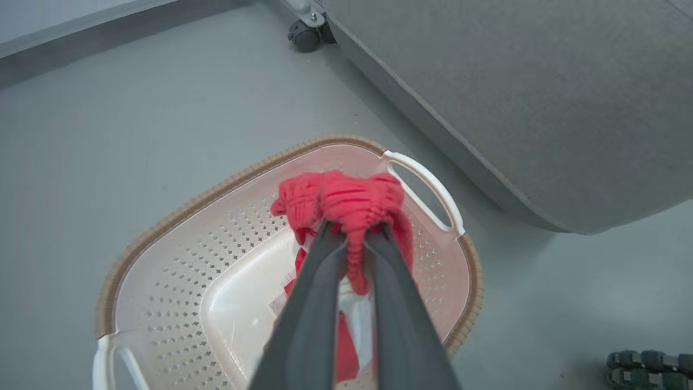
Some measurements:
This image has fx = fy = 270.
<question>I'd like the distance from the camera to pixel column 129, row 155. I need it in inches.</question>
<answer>16.1 inches</answer>
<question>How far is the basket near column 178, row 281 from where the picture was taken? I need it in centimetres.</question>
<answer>26.5 centimetres</answer>
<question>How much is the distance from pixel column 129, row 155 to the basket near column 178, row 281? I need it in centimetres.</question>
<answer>26.8 centimetres</answer>
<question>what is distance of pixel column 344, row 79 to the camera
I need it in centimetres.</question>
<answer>53.6 centimetres</answer>
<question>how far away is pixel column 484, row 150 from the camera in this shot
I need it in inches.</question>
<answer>13.5 inches</answer>
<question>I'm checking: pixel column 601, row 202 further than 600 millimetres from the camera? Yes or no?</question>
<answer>No</answer>
